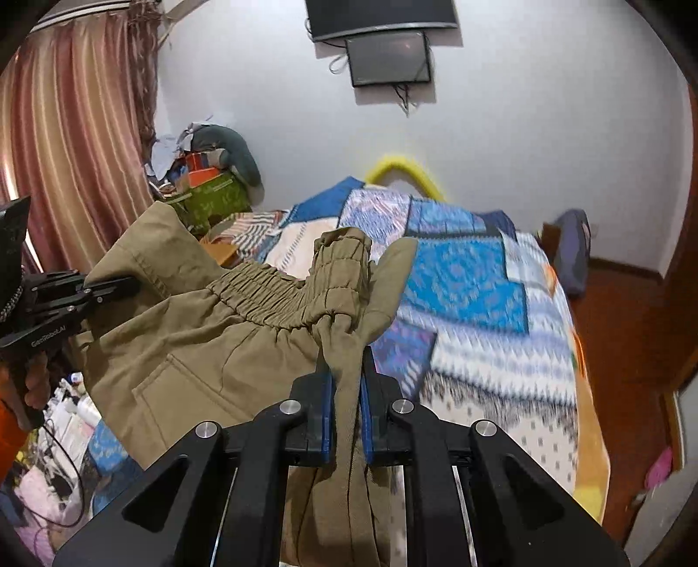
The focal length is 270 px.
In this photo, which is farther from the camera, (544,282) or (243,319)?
(544,282)

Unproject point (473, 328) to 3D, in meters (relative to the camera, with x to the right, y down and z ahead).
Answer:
(0.197, 0.058, 0.365)

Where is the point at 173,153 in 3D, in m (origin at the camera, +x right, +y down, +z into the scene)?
(-1.193, -0.967, 1.466)

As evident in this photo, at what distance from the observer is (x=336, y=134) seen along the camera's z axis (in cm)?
133.3

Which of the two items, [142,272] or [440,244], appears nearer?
[142,272]

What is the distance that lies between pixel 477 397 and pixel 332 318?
0.824 ft

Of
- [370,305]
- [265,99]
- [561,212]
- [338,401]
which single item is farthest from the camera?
[265,99]

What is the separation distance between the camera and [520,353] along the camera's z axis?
0.312 m

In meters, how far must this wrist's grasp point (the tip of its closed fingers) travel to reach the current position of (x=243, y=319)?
0.089

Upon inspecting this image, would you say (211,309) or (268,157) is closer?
(211,309)

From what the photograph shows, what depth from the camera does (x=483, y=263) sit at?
1.549ft

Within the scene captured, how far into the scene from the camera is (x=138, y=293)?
194 mm

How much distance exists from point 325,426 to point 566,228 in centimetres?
155.9

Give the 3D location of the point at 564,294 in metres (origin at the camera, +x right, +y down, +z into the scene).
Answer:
(0.566, 0.012, 0.511)

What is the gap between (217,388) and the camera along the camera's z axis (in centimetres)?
14.0

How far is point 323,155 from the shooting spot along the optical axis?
1.433 m

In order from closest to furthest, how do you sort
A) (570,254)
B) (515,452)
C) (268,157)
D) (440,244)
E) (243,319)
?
(515,452) → (243,319) → (440,244) → (570,254) → (268,157)

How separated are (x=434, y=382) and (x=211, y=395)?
24.2cm

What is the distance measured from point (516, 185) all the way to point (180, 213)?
196.8 centimetres

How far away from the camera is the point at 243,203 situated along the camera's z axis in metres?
1.683

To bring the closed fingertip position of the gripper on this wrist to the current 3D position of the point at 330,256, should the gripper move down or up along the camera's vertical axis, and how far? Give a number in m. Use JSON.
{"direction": "up", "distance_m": 0.054}

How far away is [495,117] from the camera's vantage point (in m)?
0.977

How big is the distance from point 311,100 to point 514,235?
49.53 inches

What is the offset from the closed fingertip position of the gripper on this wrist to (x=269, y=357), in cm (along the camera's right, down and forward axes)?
(-4.2, 0.2, 1.7)

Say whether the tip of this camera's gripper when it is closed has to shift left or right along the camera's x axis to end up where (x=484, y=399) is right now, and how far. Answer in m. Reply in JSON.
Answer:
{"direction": "right", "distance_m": 0.170}

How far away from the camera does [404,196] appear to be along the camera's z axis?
695mm

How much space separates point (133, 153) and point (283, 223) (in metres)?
1.491
